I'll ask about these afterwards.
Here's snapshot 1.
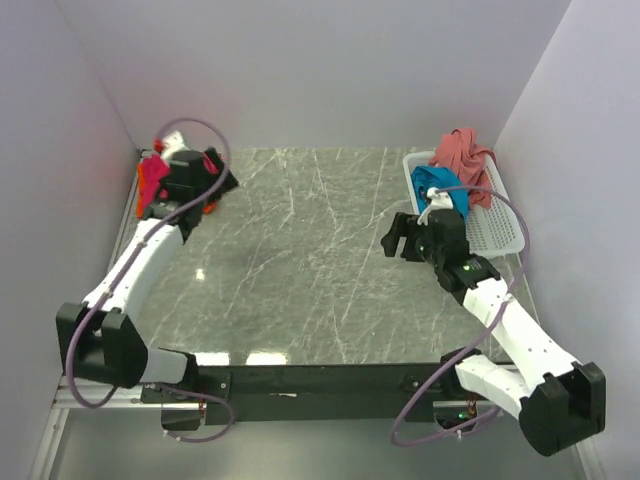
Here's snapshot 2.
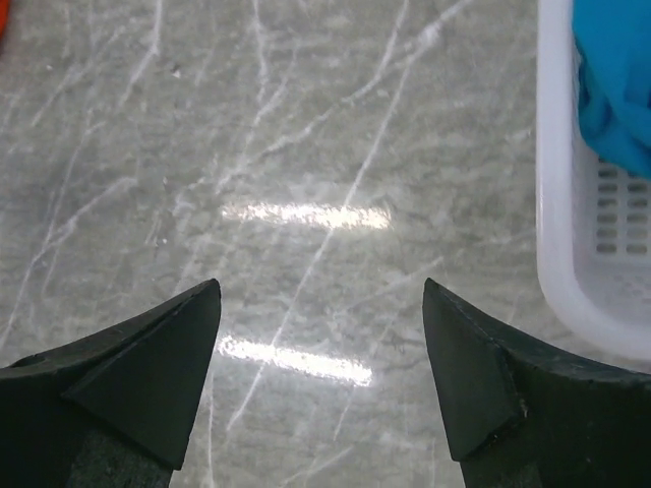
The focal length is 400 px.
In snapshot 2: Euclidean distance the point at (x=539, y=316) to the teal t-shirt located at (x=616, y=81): 147 millimetres.
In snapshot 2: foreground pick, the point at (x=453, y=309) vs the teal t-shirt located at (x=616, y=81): The point at (x=453, y=309).
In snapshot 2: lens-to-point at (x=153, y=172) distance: 375 millimetres.
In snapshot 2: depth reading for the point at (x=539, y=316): 261 millimetres.
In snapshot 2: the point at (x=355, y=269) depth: 304 millimetres.
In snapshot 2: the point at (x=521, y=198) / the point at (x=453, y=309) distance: 190 millimetres.
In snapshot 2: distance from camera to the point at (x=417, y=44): 301 millimetres.
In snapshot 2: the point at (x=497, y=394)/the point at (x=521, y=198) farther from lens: The point at (x=521, y=198).
